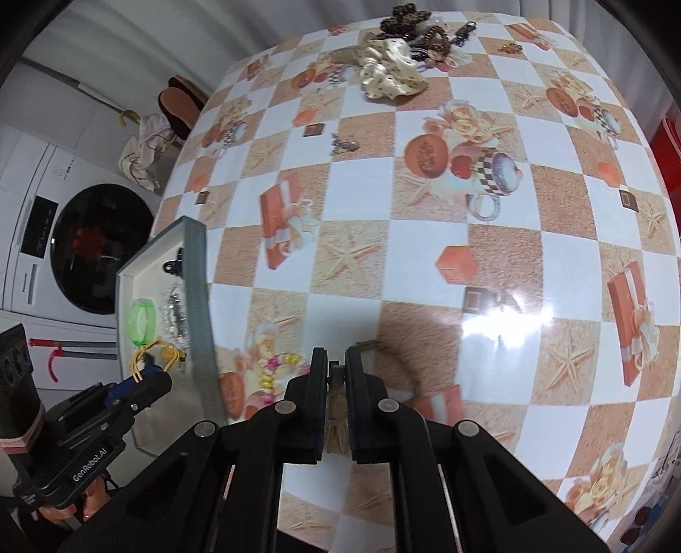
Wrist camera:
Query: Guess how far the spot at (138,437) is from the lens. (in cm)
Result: 27.0 centimetres.
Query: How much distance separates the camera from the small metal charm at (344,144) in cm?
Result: 23.9 centimetres.
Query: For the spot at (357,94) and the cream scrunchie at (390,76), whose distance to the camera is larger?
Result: The spot at (357,94).
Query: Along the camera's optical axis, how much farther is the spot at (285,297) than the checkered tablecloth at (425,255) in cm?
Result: 4.3 centimetres.
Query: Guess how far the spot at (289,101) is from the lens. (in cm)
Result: 29.1 centimetres.
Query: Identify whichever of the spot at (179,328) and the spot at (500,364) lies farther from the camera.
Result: The spot at (179,328).
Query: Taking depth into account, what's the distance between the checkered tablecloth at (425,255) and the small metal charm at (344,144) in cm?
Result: 14.4 centimetres.
